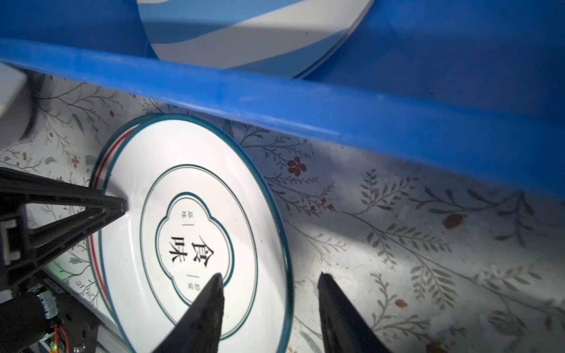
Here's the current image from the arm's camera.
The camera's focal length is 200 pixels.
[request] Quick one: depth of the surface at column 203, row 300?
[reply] 0.075 m.
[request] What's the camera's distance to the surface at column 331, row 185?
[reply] 0.145 m.
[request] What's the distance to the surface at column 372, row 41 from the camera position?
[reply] 0.125 m.
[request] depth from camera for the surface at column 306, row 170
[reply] 0.151 m.
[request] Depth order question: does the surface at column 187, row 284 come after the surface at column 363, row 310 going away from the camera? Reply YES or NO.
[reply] YES.
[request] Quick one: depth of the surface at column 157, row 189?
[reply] 0.171 m.
